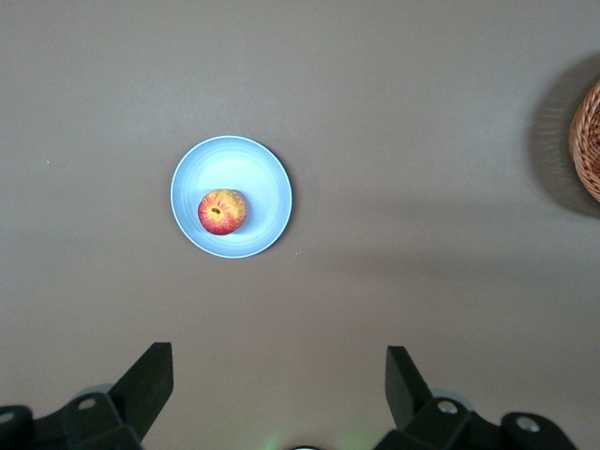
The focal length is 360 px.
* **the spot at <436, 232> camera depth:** 61 centimetres
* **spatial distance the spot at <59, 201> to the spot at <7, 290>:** 21 centimetres
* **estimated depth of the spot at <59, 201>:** 64 centimetres
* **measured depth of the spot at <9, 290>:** 67 centimetres
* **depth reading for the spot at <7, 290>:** 68 centimetres
